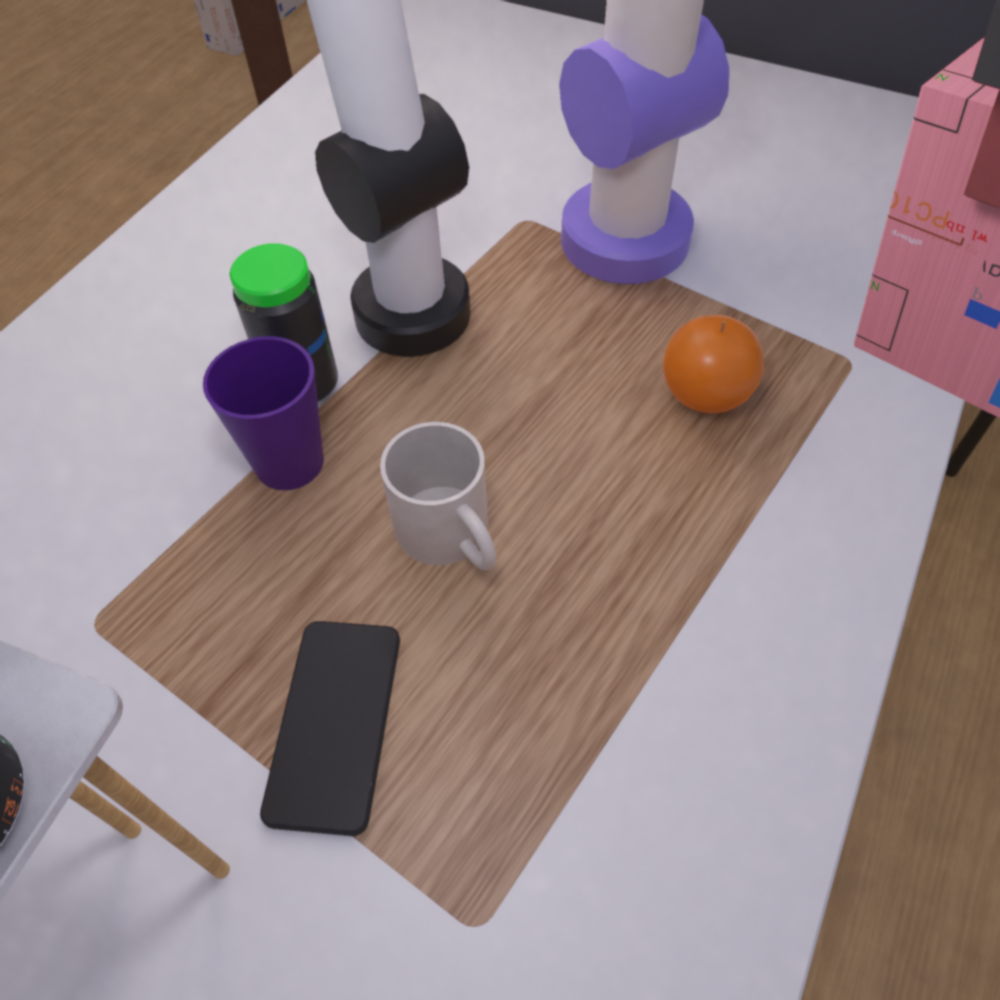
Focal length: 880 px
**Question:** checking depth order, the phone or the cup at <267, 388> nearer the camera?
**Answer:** That's the phone.

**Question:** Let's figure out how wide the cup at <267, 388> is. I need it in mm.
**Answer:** I'd put it at 73mm.

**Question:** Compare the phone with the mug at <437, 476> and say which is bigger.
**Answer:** I'd go with the phone.

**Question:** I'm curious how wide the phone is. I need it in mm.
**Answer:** Best guess: 69mm.

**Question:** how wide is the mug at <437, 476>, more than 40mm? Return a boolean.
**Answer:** True

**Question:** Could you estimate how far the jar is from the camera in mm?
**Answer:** The jar sits about 654mm away.

